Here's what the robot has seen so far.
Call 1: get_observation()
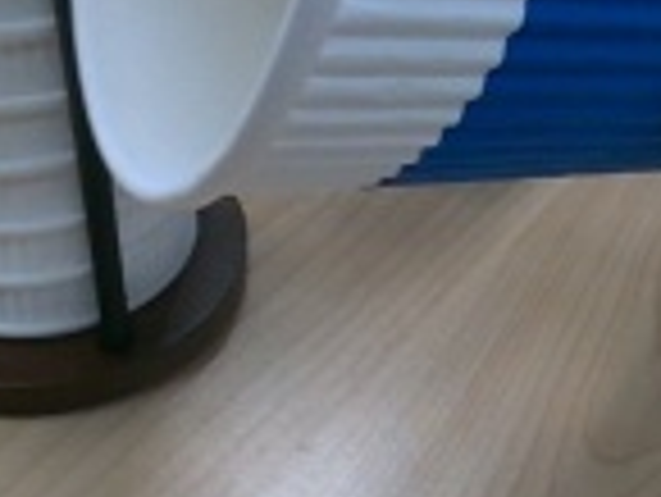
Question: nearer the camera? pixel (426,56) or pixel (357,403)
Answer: pixel (426,56)

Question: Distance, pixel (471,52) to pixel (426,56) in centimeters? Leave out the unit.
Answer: 0.5

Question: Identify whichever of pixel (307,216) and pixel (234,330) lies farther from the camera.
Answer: pixel (307,216)

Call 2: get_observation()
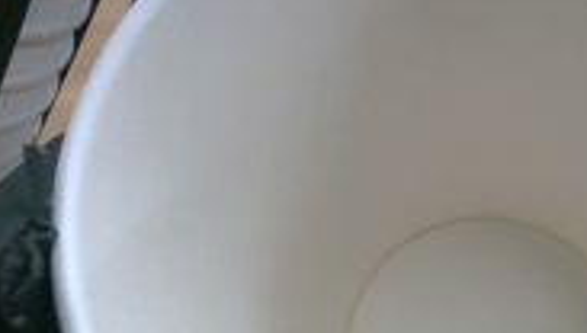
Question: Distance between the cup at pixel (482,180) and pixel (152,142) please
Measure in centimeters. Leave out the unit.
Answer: 5.6

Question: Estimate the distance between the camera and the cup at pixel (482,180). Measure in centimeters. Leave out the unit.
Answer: 11.2

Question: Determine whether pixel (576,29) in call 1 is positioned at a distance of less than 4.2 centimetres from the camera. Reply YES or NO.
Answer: NO

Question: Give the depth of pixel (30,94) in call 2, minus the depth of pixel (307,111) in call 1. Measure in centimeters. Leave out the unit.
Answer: 10.7

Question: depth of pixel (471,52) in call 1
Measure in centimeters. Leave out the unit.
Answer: 9.3

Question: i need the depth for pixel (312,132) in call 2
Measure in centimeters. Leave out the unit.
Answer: 10.0

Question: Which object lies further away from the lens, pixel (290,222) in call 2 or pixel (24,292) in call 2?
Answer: pixel (290,222) in call 2

